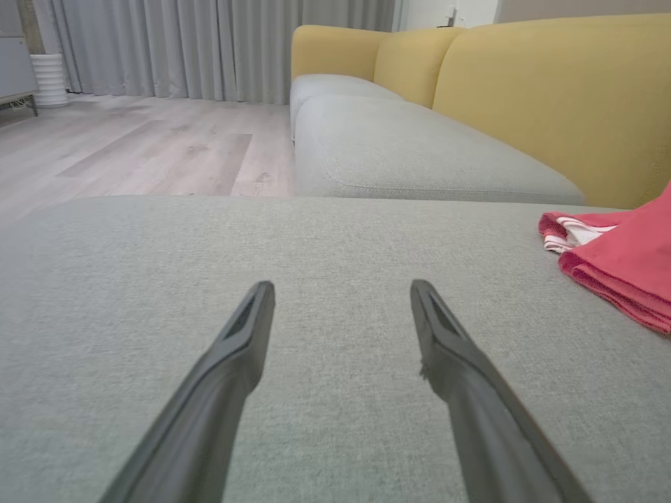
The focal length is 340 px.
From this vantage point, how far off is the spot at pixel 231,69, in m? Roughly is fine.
~3.2 m.

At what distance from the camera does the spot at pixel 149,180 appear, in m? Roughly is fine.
~1.4 m.

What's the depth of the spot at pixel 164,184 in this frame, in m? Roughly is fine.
~1.4 m.

